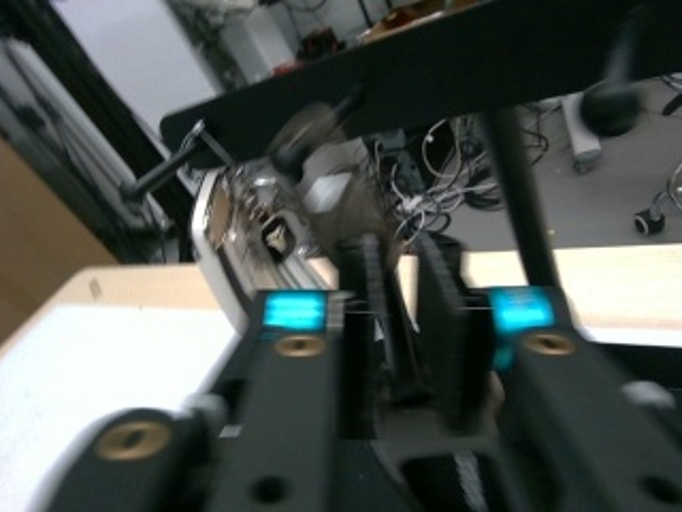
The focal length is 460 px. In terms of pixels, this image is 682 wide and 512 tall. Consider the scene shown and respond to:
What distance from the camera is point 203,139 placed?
6.51 inches

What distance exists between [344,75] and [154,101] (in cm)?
233.8

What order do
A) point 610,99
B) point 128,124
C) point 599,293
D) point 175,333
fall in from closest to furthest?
point 610,99 < point 599,293 < point 175,333 < point 128,124

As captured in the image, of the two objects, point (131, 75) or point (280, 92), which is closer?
point (280, 92)

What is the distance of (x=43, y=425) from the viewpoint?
407 millimetres

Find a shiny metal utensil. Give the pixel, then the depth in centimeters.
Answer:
(237, 229), 17.2 centimeters

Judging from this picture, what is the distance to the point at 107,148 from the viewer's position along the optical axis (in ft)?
4.92

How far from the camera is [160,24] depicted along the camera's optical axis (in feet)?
7.22

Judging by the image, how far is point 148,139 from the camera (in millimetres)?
1263

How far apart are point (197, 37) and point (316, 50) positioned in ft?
2.35

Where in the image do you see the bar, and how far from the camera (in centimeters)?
[493,54], 11.1 centimeters

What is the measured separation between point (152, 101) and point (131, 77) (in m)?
0.13

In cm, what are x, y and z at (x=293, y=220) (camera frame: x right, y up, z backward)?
(-1.9, 1.4, -18.6)

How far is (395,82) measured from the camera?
0.13 meters

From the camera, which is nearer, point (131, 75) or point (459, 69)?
point (459, 69)

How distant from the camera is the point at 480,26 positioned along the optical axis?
0.355 ft

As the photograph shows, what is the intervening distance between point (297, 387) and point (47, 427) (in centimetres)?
43.7

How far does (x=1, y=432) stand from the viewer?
16.92 inches

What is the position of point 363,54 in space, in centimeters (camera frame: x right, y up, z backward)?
(0.6, 5.5, -12.5)
